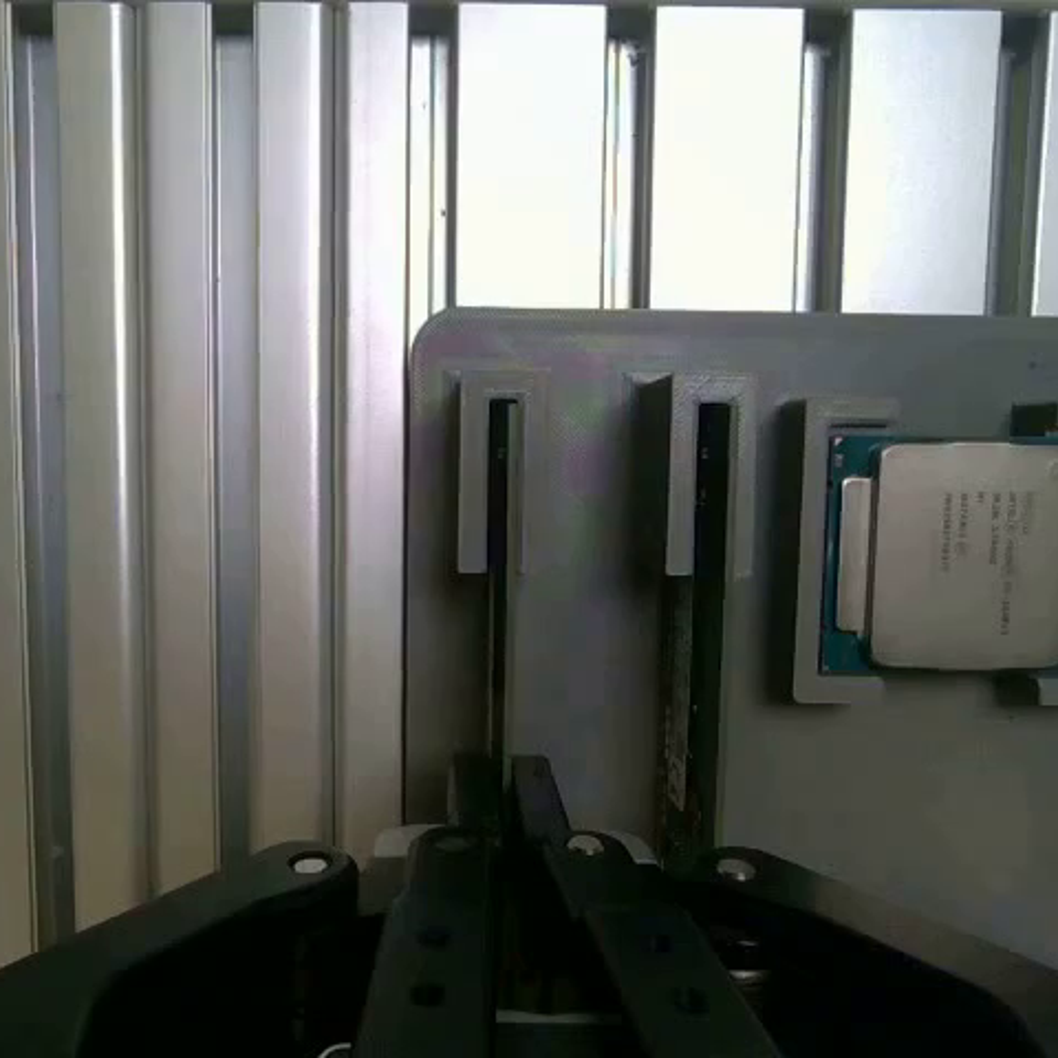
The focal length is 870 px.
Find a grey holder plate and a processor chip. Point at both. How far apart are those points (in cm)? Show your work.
Grey holder plate: pixel (596, 508), depth ≈ 17.1 cm
Processor chip: pixel (968, 552), depth ≈ 15.7 cm
Offset across the image ≈ 6.6 cm
Depth offset = 17.1 - 15.7 = 1.4 cm
Straight-line distance = √(offset across the image² + depth offset²) = √(6.6² + 1.4²) = 6.7 cm
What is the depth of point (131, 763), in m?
0.185
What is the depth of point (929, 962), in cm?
8.2
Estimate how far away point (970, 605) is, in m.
0.158
